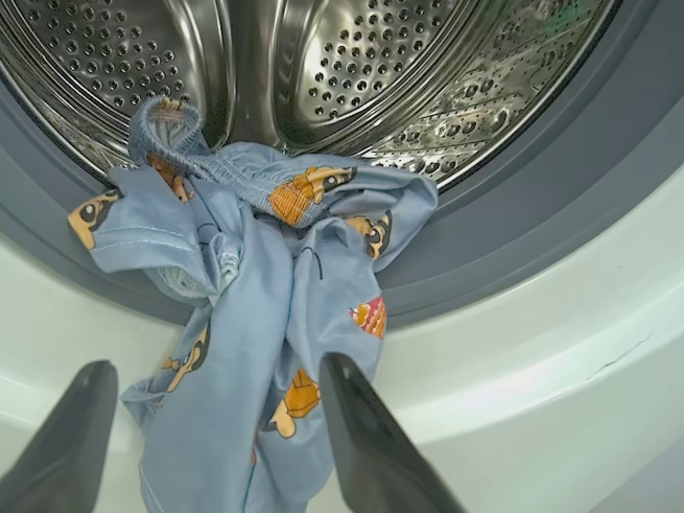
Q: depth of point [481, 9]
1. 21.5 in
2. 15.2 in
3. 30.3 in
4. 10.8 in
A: 1. 21.5 in
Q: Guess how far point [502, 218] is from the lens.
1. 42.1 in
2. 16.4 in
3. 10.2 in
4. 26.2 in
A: 3. 10.2 in
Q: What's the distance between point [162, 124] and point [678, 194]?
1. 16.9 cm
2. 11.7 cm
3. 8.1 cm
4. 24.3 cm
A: 4. 24.3 cm
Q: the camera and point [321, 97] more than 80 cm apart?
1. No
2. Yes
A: 1. No
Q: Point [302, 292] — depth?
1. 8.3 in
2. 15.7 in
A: 1. 8.3 in
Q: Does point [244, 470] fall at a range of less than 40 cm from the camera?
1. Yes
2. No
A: 1. Yes
